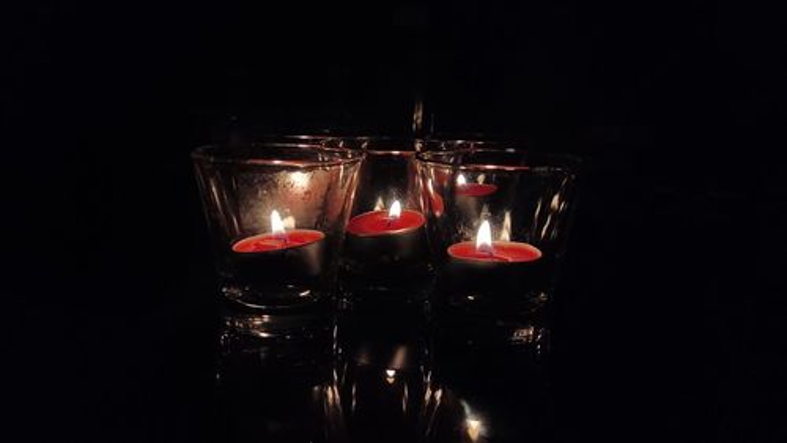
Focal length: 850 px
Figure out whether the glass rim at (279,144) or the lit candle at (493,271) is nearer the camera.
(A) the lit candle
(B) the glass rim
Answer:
(A) the lit candle
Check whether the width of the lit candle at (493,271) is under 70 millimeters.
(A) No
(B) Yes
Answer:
(B) Yes
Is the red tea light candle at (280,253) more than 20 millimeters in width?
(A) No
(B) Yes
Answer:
(B) Yes
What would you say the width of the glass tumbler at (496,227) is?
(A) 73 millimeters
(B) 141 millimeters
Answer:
(A) 73 millimeters
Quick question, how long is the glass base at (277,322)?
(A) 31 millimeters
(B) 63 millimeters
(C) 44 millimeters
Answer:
(C) 44 millimeters
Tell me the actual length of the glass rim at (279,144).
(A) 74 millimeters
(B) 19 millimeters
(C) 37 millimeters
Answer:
(A) 74 millimeters
